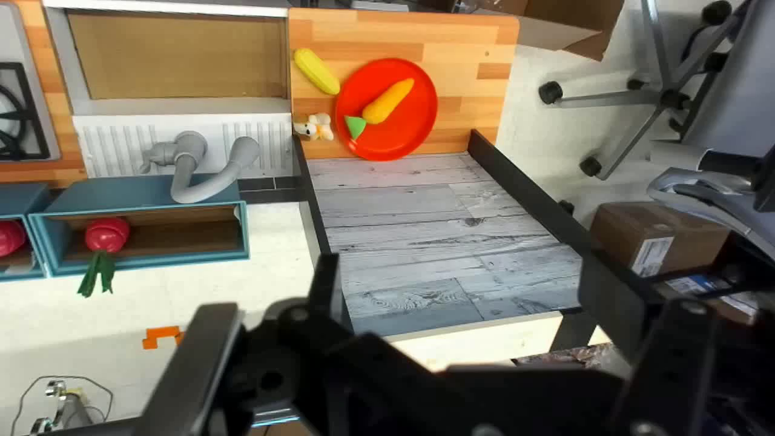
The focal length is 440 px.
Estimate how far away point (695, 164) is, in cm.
106.7
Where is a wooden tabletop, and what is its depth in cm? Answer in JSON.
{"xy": [467, 57], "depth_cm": 77.1}
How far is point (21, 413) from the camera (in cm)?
145.0
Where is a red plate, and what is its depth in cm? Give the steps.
Position in the image: (418, 124)
Endpoints: (333, 109), (438, 109)
Size in pixels = 438 - 333 = 105 px
Real size: about 18.4 cm
Distance from the camera = focal length * real size / size in pixels = 440 * 18.4 / 105 = 77.1 cm
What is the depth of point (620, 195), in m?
1.656
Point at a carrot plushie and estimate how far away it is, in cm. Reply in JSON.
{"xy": [387, 102], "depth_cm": 75.9}
